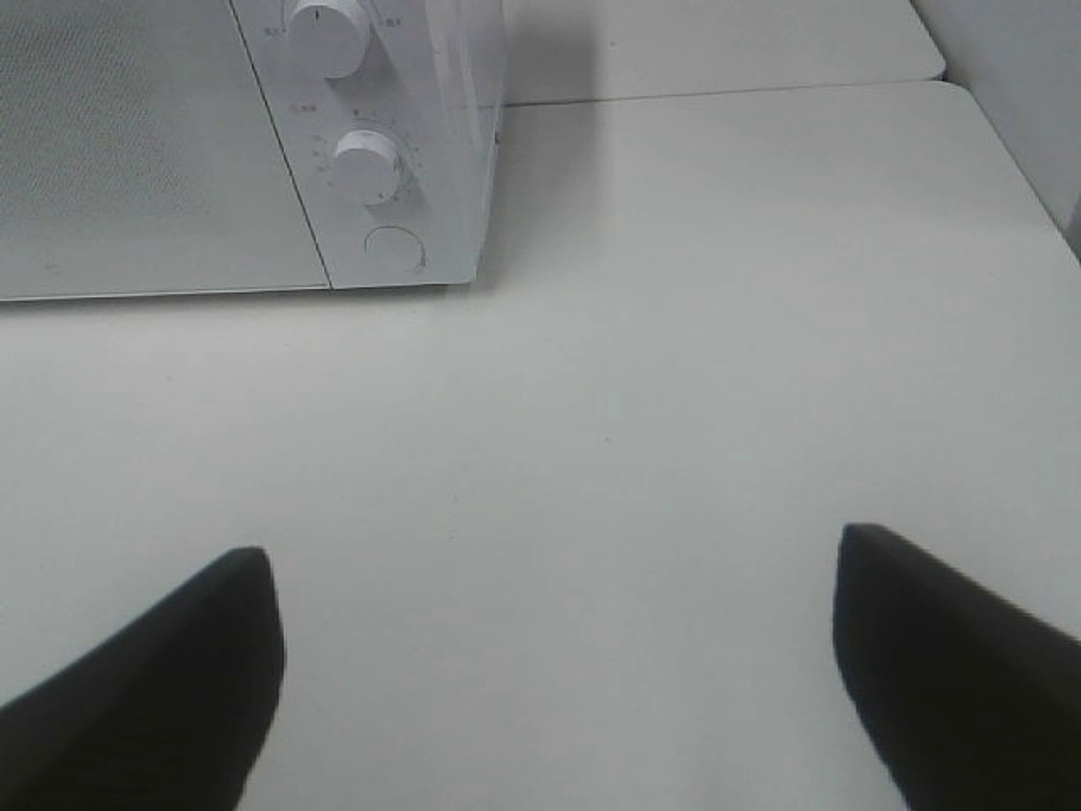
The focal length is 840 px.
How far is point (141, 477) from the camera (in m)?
0.444
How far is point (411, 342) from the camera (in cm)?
51.0
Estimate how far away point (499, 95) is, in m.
0.628
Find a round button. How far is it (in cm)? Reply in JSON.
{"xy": [328, 29], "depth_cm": 39.5}
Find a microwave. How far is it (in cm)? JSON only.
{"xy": [196, 144], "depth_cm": 46.1}
